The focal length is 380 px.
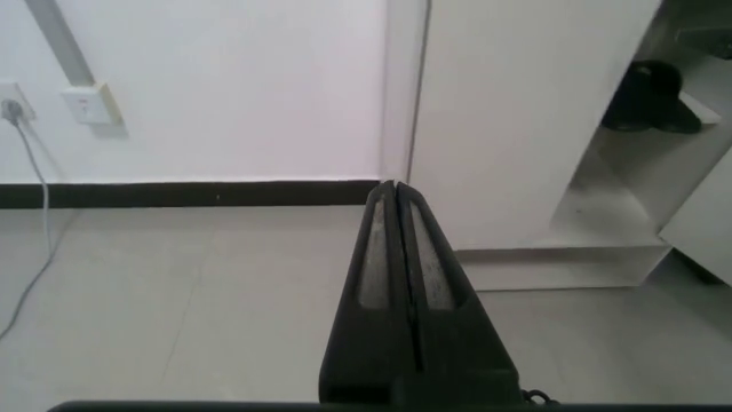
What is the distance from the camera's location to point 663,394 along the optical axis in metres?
0.526

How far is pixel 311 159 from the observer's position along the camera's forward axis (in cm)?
69.6

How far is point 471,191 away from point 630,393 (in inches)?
14.94

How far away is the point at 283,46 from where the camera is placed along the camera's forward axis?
0.562 meters

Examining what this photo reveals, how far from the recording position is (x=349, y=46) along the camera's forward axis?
0.566 metres

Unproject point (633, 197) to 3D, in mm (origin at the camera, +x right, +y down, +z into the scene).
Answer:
(455, -26, 617)

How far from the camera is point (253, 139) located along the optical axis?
65.9 centimetres

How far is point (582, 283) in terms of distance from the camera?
0.647 metres

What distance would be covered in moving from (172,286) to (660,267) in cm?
88.2

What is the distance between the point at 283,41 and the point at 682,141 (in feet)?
1.973

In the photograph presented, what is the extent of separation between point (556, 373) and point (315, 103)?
562 mm

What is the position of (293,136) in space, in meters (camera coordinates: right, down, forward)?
(-0.123, -0.135, 0.663)

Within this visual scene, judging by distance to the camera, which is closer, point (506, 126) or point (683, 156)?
point (506, 126)

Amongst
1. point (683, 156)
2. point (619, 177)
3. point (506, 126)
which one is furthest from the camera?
point (619, 177)

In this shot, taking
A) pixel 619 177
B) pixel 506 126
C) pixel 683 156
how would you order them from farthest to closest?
pixel 619 177 → pixel 683 156 → pixel 506 126

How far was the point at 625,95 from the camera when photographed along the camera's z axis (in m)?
0.481

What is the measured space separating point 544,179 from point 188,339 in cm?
55.2

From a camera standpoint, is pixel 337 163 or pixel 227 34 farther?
pixel 337 163

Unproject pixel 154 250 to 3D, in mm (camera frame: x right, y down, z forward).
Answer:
(-375, 67, 669)

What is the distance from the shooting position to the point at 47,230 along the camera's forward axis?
68.9 cm

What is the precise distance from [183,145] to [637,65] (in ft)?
2.394

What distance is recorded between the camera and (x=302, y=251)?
0.680 meters
